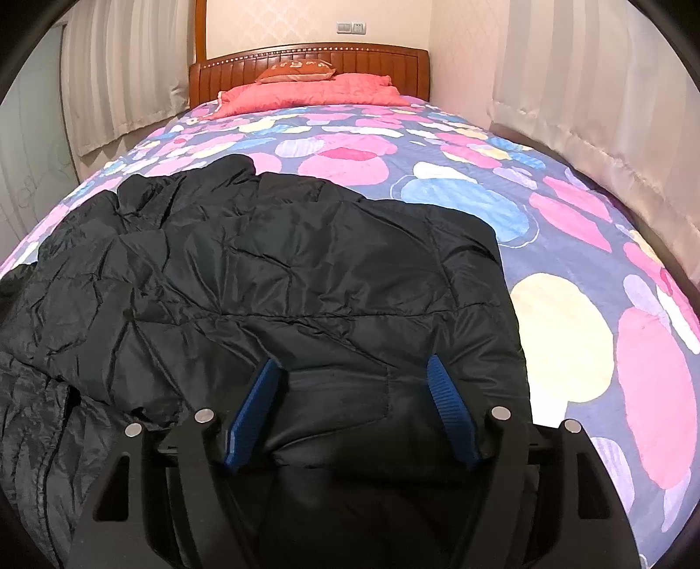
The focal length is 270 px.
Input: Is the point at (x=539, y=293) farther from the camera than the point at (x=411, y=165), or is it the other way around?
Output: point at (x=411, y=165)
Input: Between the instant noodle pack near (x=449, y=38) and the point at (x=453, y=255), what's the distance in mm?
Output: No instant noodle pack in view.
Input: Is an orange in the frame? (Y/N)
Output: N.
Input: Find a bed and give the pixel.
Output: (x=568, y=244)
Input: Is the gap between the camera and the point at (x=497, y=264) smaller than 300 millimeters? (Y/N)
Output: Y.
